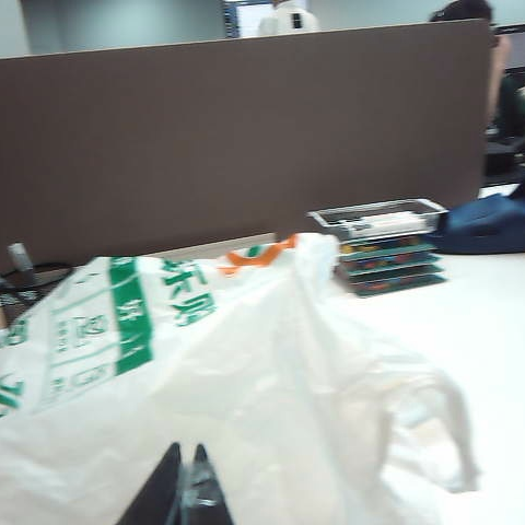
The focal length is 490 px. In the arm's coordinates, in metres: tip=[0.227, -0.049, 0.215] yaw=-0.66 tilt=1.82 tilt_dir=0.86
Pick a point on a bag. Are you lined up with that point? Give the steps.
Bag: at (226, 354)
Where the gripper would land if lowered straight down: below the image
Offset right in the image ≈ -0.002 m
Offset up in the image ≈ 0.159 m
Image right, in the arm's axes = (cos(yaw), sin(yaw)) = (cos(-0.66), sin(-0.66)) = (0.790, -0.613)
Image up, in the arm's axes = (-sin(yaw), cos(yaw)) = (0.613, 0.790)
Move = offset right · image right + offset up · image up = -0.002 · (0.790, -0.613) + 0.159 · (0.613, 0.790) = (0.096, 0.127) m
Goal = tip + move = (0.227, -0.049) + (0.096, 0.127) = (0.323, 0.078) m
Distance to move = √(0.096² + 0.127²) = 0.159 m
Lined up (within 0.02 m)? 0.159 ≥ 0.02, so no
